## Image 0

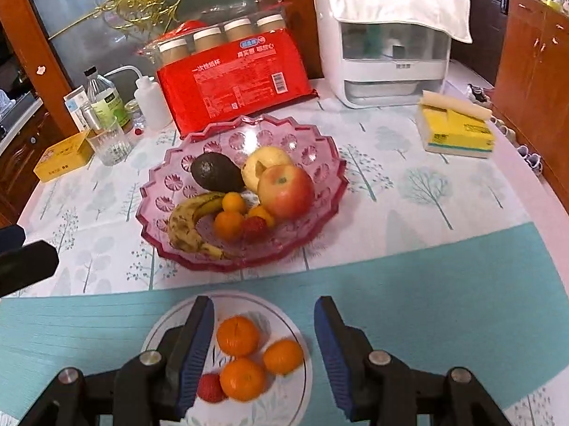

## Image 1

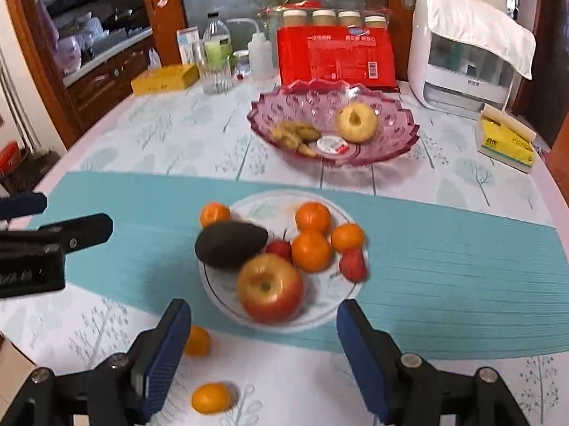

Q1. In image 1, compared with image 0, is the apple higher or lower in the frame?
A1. Lower

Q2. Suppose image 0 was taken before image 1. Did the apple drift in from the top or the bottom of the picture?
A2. The top

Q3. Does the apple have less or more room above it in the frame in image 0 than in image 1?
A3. Less

